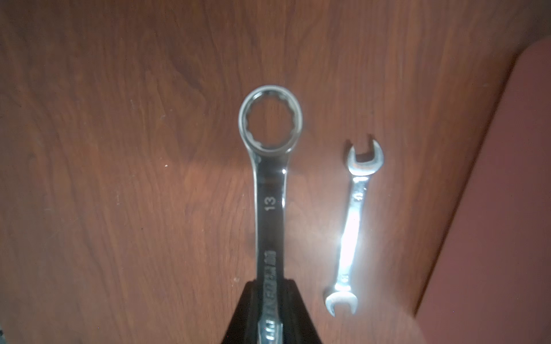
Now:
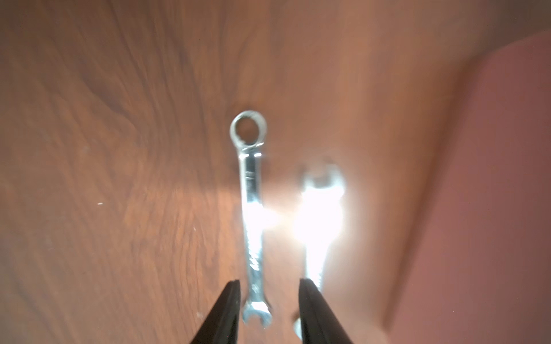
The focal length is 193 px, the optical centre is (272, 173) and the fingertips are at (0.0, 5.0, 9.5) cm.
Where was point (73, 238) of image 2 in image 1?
[138, 195]
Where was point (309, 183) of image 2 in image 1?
[351, 159]
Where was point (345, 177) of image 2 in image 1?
[385, 155]
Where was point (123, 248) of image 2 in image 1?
[179, 208]
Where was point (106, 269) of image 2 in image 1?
[161, 226]
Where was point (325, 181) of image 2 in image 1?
[367, 158]
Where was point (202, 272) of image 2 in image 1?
[244, 237]
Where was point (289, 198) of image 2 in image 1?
[332, 172]
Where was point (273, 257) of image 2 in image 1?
[311, 228]
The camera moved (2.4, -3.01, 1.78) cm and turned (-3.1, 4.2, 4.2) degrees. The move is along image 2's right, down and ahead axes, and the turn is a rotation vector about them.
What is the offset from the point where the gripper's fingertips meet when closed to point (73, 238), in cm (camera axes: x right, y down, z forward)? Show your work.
In image 1: (138, 195)
Lens distortion: small
With the camera's turn undone = (138, 195) rotated by (3.1, -4.2, -4.2) degrees = (119, 196)
Disparity in x = 119 − 73 = 46 px
Pixels from centre = 119 − 272 = -153 px
Depth = (focal length × move right − pixels from centre × move ahead) ÷ disparity = (193 × 2.4 − (-153) × 1.78) ÷ 46 = (463.2 − (-272.34)) ÷ 46 = 735.54 ÷ 46 = 16.0 cm
Right of the camera ≈ -16.6 cm
Down from the camera ≈ 5.0 cm
Offset = (right, down, depth) − fingertips = (-16.6, 5.0, 16.0) − (0.0, 5.0, 9.5) = (-16.6, 0.0, 6.5) cm
Between the fingers? no
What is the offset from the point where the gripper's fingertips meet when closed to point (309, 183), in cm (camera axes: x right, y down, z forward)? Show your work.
In image 1: (351, 159)
Lens distortion: small
With the camera's turn undone = (351, 159) rotated by (3.1, -4.2, -4.2) degrees = (334, 144)
Disparity in y = 144 − 183 = -39 px
Pixels from centre = 144 − 173 = -29 px
Depth = (focal length × move down − pixels from centre × move ahead) ÷ disparity = (193 × (-3.01) − (-29) × 1.78) ÷ (-39) = (-580.93 − (-51.62)) ÷ (-39) = -529.31 ÷ (-39) = 13.6 cm
Right of the camera = (x − centre x) × depth ÷ focal length = (309 − 272) × 13.6 ÷ 193 = 2.6 cm
Down from the camera = (y − centre y) × depth ÷ focal length = (183 − 173) × 13.6 ÷ 193 = 0.7 cm
Offset = (right, down, depth) − fingertips = (2.6, 0.7, 13.6) − (0.0, 5.0, 9.5) = (2.6, -4.3, 4.1) cm
Between the fingers? no
